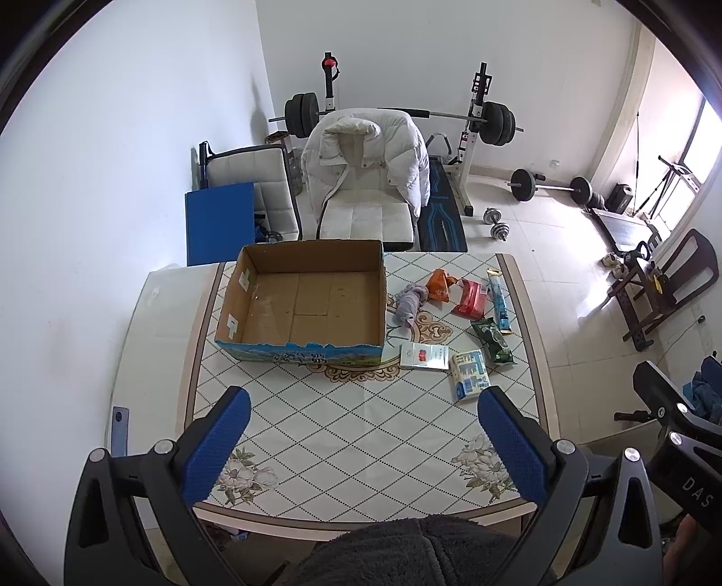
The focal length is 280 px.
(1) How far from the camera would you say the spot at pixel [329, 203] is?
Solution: It's 130.9cm away.
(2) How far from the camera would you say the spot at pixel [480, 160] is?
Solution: It's 207.0cm away.
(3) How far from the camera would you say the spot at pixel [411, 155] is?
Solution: It's 113.3cm away.
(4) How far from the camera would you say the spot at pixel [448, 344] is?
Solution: It's 59.8cm away.
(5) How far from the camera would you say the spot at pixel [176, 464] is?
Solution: It's 6.4cm away.
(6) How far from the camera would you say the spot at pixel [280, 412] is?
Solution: It's 52.6cm away.
